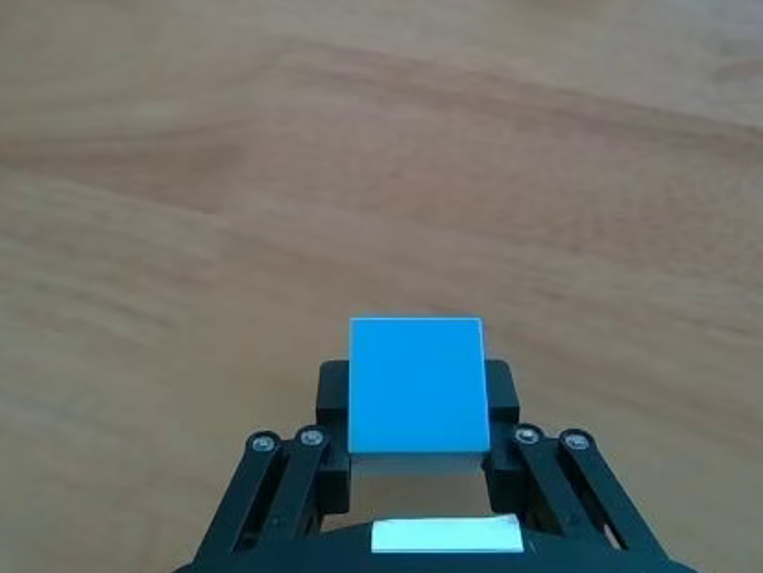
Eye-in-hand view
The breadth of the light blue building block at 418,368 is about 2.8 cm.
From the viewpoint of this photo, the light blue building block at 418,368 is 15.4 cm away.
